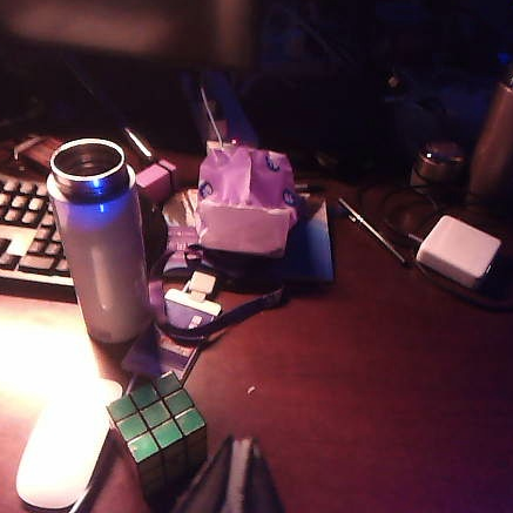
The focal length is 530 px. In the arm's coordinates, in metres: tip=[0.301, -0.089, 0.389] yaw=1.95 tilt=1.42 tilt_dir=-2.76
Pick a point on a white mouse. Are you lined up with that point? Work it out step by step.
White mouse: at (61, 441)
Going straight down, the gripper lands: below the picture
Error right in the picture ≈ -0.166 m
Error up in the picture ≈ 0.184 m
Picture right, in the arm's axes = (cos(yaw), sin(yaw)) = (cos(1.95), sin(1.95)) = (-0.370, 0.929)
Picture up, in the arm's axes = (-sin(yaw), cos(yaw)) = (-0.929, -0.370)
Move = error right × picture right + error up × picture up = -0.166 × (-0.370, 0.929) + 0.184 × (-0.929, -0.370) = (-0.110, -0.222) m
Goal = tip + move = (0.301, -0.089) + (-0.110, -0.222) = (0.191, -0.311) m
Distance to move = √((-0.110)² + (-0.222)²) = 0.248 m
Lined up (within 0.02 m)? 0.248 ≥ 0.02, so no
